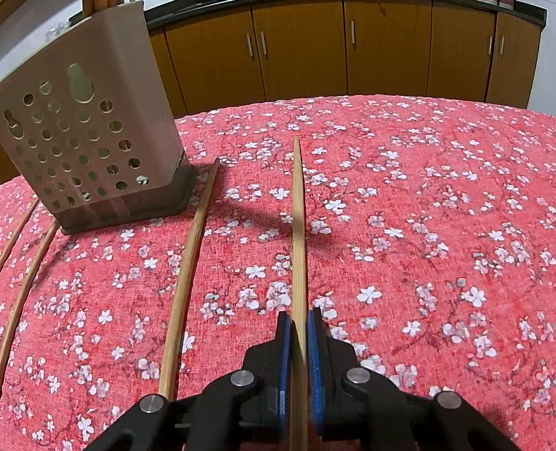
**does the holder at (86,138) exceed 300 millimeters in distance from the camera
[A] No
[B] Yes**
[A]

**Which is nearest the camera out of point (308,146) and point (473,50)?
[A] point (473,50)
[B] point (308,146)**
[B]

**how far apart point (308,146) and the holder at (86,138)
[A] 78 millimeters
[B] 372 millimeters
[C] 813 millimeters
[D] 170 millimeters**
[D]

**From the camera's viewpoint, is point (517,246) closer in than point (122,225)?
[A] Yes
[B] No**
[A]

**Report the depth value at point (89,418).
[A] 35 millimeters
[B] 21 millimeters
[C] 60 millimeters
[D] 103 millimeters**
[D]

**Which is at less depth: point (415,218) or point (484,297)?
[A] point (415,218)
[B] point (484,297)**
[B]

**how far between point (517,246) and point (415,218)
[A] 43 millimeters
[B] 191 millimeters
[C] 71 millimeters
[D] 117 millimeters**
[C]

